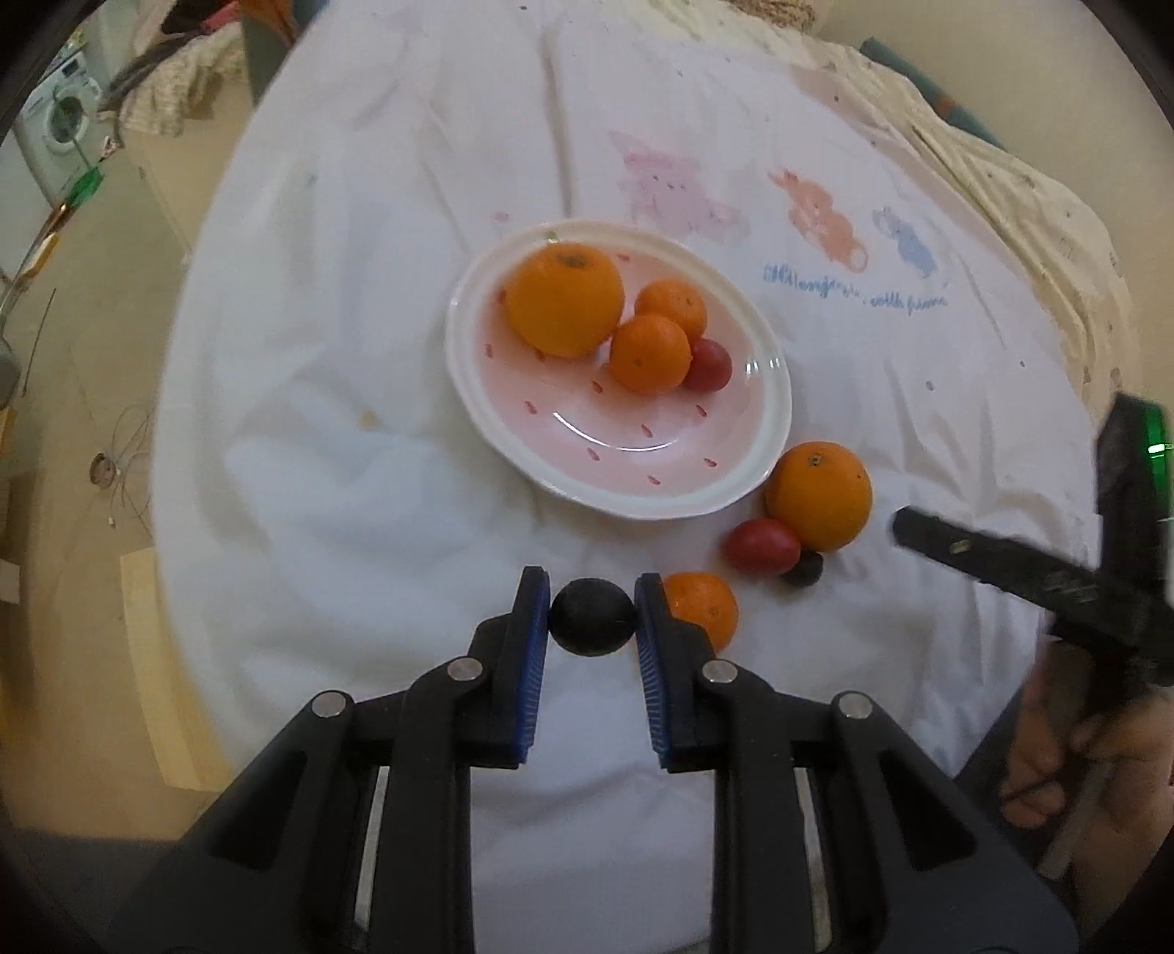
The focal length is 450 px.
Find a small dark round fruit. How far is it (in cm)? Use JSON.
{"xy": [593, 617], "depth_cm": 10.3}
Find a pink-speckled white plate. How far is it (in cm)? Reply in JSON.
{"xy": [762, 441], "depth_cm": 23.9}
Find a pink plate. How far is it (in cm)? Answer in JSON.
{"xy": [748, 478], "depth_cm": 22.2}
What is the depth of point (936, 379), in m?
0.32
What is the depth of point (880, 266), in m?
0.36
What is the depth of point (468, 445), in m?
0.20
